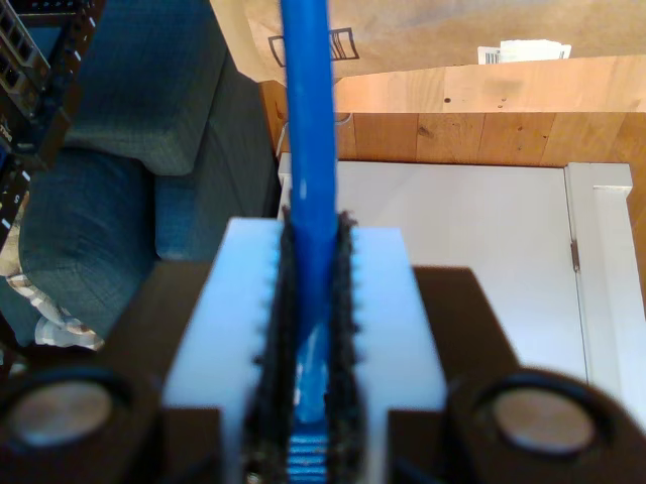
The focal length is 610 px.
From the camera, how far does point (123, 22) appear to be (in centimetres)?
116.0

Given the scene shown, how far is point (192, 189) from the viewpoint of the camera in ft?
3.863

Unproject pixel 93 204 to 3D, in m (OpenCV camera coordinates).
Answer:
(-0.390, -0.059, 1.019)

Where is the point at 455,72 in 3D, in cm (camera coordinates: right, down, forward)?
(13.1, -17.6, 64.7)

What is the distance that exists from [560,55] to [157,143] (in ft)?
2.430

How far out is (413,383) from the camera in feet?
0.232

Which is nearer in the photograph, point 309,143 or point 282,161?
point 309,143

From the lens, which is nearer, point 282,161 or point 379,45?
point 379,45

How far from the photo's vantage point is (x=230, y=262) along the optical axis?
3.73 inches

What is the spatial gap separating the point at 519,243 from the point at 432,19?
1.440 metres

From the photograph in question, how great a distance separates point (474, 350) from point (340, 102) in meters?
0.658

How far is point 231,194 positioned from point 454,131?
0.846m

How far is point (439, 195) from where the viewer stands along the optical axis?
196.6 cm

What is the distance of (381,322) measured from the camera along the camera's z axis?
0.269 feet

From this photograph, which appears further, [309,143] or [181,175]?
[181,175]

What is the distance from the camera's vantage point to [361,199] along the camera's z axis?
199.8cm

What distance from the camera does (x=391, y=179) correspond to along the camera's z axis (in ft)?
6.691
